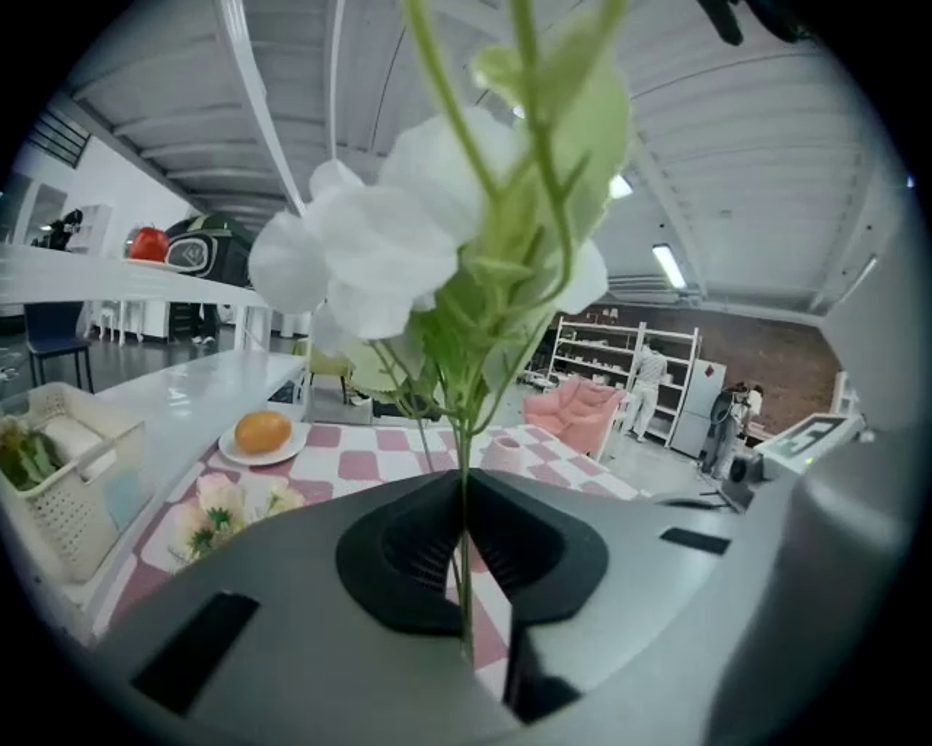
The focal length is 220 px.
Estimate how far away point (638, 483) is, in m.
1.774
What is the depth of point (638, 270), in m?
3.127
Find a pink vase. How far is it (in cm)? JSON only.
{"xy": [503, 455], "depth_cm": 23.9}
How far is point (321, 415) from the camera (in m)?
1.949
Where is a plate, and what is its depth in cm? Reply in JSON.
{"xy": [296, 442], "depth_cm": 31.9}
